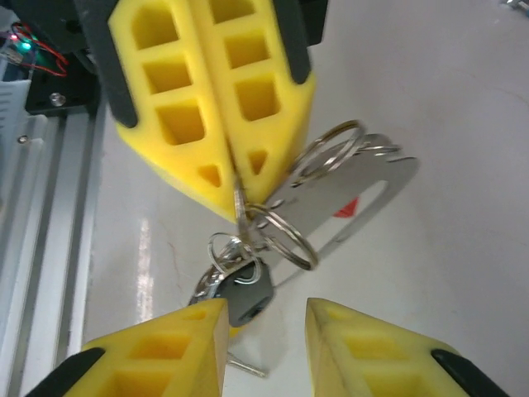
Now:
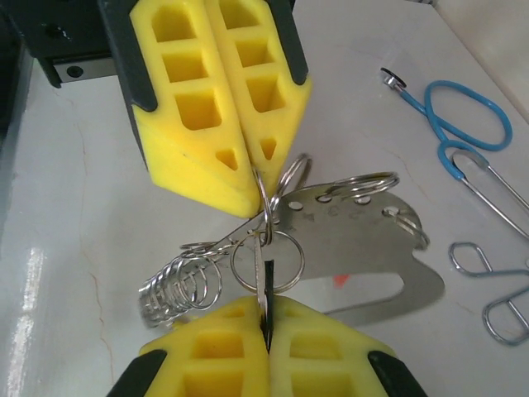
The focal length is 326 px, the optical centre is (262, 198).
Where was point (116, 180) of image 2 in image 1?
hidden
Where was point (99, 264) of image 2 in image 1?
[175, 233]
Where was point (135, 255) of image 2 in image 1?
[208, 225]
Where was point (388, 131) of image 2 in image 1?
[505, 66]
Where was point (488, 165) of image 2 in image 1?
out of view
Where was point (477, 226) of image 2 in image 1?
out of view
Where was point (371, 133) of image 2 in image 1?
[480, 72]
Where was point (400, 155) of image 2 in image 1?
[522, 95]
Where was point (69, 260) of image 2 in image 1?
[150, 230]
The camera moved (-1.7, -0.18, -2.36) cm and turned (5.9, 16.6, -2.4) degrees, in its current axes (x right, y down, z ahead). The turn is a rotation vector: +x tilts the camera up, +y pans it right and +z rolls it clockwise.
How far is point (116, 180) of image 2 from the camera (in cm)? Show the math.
Match in image 1: hidden, so can't triangulate
Depth ≈ 29.3 cm
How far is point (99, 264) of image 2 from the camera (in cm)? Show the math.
Match in image 1: (175, 233)
Lens distortion: small
Corrected for the turn = (175, 233) rotated by (-5.9, -16.6, 2.4) degrees = (57, 268)
Parallax in x = 57 - 99 = -42 px
Pixels from centre = 57 - 262 = -205 px
Depth = (focal length · move right - pixels from centre · move ahead) / parallax = (326 · (-1.7) - (-205) · (-2.36)) / (-42) = (-554.2 - 483.8) / (-42) = -1038 / (-42) = 24.7 cm
